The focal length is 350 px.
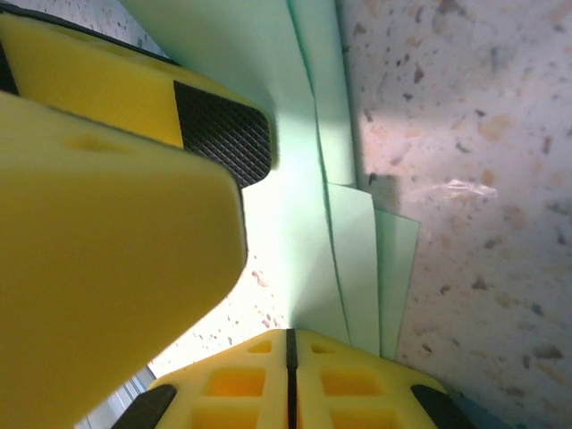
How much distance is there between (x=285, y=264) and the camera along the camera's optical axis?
0.290 ft

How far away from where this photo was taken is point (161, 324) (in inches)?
1.36

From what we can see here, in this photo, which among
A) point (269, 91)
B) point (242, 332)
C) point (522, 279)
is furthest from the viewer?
point (242, 332)

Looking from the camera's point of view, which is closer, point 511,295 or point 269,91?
point 511,295

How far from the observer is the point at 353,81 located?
0.062m

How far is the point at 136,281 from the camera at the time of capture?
3.1cm

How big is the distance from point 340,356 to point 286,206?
0.114 feet

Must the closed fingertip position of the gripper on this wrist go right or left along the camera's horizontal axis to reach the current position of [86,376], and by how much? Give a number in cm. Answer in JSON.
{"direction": "left", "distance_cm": 1.9}

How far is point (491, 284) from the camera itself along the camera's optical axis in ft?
0.177

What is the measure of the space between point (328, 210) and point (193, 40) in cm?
5.3

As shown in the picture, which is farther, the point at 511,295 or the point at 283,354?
the point at 283,354

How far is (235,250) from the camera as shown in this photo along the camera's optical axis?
1.52 inches

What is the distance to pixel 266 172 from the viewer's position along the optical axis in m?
0.080

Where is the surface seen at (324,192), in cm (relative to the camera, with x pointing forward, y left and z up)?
(7.2, -0.8, 0.5)

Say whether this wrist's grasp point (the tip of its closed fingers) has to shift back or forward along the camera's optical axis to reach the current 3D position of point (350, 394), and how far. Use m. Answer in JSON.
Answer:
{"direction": "back", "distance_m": 0.023}

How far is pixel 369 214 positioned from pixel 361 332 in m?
0.028

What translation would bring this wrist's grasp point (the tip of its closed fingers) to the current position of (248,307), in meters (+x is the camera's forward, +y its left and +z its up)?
(0.018, 0.014, 0.006)

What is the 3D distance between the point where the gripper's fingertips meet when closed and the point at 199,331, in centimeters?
6.6

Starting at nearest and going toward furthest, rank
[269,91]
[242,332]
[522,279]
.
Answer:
[522,279] → [269,91] → [242,332]

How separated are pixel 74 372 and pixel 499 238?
0.180ft

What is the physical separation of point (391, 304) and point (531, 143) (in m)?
0.038

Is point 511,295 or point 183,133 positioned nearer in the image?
point 511,295

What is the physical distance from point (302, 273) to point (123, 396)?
30.7 centimetres

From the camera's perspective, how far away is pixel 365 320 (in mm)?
74

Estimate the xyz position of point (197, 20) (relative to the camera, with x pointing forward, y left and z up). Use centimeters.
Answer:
(7.9, 2.0, 4.5)

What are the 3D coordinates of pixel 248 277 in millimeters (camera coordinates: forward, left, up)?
(106, 12, -18)

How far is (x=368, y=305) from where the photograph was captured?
0.237 ft
